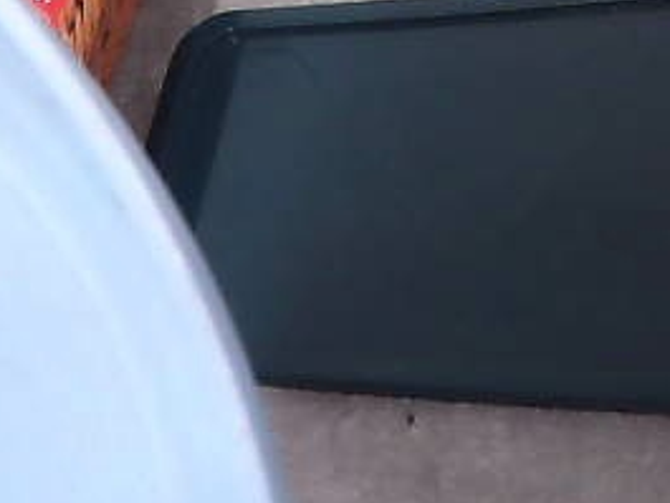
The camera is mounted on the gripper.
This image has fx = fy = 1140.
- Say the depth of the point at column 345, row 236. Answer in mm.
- 431 mm, roughly.
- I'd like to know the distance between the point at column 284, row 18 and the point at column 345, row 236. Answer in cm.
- Estimated: 11.2 cm.
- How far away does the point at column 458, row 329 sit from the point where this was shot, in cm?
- Somewhere near 39.5 cm.
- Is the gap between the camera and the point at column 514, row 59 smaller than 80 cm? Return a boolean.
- true
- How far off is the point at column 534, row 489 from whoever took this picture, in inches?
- Depth: 14.2 in.
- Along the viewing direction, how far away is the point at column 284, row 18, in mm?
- That's 492 mm.
